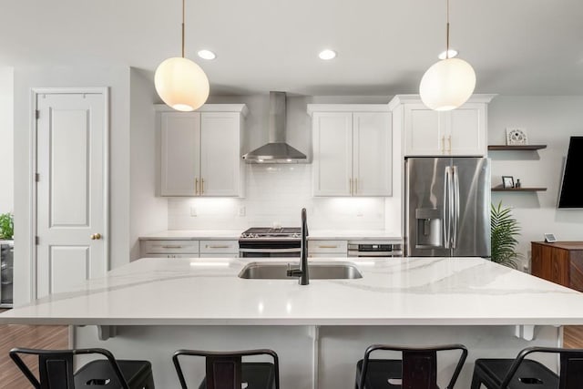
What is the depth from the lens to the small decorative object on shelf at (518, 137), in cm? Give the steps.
Opposite edges: (505, 136), (527, 136)
Actual size across the view ~ 27.1 cm
Size in pixels = 527 - 505 = 22 px
Focal length ~ 310 px
Distance from the camera = focal length * actual size / size in pixels = 310 * 27.1 / 22 = 381.9 cm
